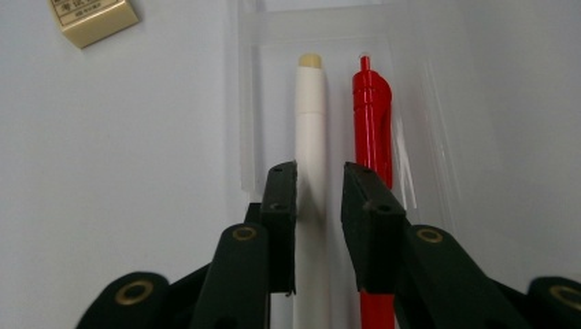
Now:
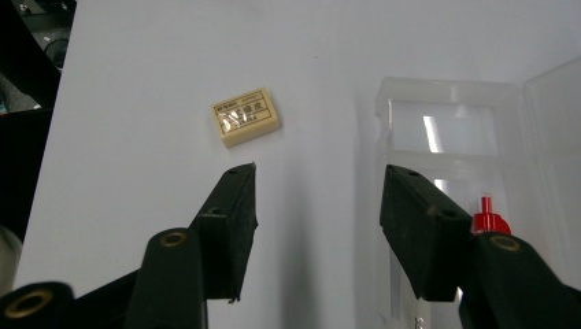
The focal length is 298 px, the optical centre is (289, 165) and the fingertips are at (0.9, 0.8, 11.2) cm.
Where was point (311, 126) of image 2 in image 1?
[177, 14]
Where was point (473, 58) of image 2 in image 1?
out of view
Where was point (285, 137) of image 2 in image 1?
[149, 30]
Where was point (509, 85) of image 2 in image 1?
out of view
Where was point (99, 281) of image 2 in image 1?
out of view
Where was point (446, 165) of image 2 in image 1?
[324, 26]
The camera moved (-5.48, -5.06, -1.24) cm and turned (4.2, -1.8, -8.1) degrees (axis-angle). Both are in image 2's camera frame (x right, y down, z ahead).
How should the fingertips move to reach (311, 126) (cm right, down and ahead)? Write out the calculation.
In image 1: (177, 14)
Lens distortion: small
With the camera's turn undone = (177, 14) rotated by (-4.2, 1.8, 8.1) degrees = (211, 29)
Shift in x = 211 - 311 = -100 px
Pixels from centre = 211 - 289 = -78 px
Depth = (focal length * move right - pixels from centre * move ahead) / shift = (298 * (-5.48) - (-78) * (-1.24)) / (-100) = (-1633.04 - 96.72) / (-100) = -1729.76 / (-100) = 17.3 cm
Right of the camera = (x - centre x) * depth / focal length = (311 - 289) * 17.3 / 298 = 1.3 cm
Down from the camera = (y - centre y) * depth / focal length = (126 - 165) * 17.3 / 298 = -2.3 cm
Offset = (right, down, depth) - fingertips = (1.3, -2.3, 17.3) - (0.9, 0.8, 11.2) = (0.4, -3.1, 6.1) cm
Between the fingers? no
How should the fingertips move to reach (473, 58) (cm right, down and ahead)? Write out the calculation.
In image 1: out of view, so can't triangulate
Estimated depth ≈ 18.2 cm
Right of the camera ≈ 11.4 cm
Down from the camera ≈ -6.6 cm
Offset = (right, down, depth) - fingertips = (11.4, -6.6, 18.2) - (0.9, 0.8, 11.2) = (10.5, -7.4, 7.0) cm
Between the fingers? no
